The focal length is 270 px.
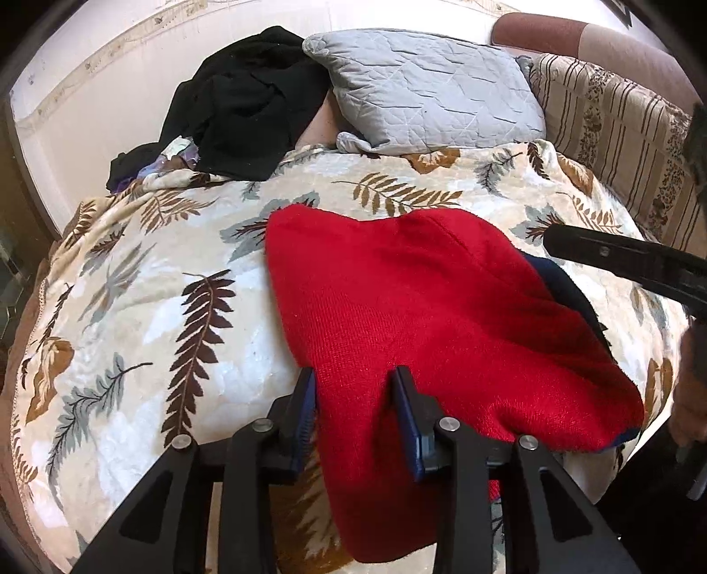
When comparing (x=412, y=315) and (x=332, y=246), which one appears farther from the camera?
(x=332, y=246)

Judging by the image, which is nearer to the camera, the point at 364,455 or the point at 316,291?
the point at 364,455

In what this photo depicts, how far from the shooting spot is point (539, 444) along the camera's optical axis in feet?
0.201

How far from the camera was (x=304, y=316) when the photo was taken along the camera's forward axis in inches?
5.99

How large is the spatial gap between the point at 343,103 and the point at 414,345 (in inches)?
20.30

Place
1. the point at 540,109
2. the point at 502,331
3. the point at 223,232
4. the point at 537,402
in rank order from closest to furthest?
1. the point at 537,402
2. the point at 502,331
3. the point at 223,232
4. the point at 540,109

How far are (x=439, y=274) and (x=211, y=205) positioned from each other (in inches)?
14.93

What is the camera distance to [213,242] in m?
0.315

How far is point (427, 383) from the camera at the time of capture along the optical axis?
119 millimetres

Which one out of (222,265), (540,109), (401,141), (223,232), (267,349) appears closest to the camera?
(267,349)

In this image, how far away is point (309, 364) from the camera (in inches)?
5.00

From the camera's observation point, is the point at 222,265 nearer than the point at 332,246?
No

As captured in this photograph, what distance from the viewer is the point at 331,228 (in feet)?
0.801

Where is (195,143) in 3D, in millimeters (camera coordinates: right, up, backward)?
(-367, 375, -472)

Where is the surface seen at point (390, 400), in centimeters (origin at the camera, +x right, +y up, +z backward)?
(1.6, -4.1, -11.1)

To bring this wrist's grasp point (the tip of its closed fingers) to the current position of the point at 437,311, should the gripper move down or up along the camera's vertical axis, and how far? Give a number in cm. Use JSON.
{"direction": "up", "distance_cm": 3.1}

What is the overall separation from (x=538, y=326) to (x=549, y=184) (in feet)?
1.378

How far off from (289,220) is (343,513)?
0.809 ft

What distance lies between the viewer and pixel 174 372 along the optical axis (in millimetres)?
196

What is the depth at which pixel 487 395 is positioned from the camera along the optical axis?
0.335ft

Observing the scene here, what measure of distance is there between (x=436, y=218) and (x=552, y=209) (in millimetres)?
308

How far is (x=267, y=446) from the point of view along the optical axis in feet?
0.235

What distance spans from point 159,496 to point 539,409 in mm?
140

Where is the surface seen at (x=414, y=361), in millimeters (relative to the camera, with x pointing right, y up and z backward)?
(30, -28, -127)

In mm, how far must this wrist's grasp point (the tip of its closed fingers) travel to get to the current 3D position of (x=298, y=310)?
53

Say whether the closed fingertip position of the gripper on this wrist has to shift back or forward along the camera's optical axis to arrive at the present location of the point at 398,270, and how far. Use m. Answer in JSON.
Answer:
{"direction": "forward", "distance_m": 0.071}

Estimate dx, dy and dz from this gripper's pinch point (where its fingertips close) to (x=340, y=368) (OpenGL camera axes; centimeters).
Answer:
(-0.5, 0.6, 0.9)
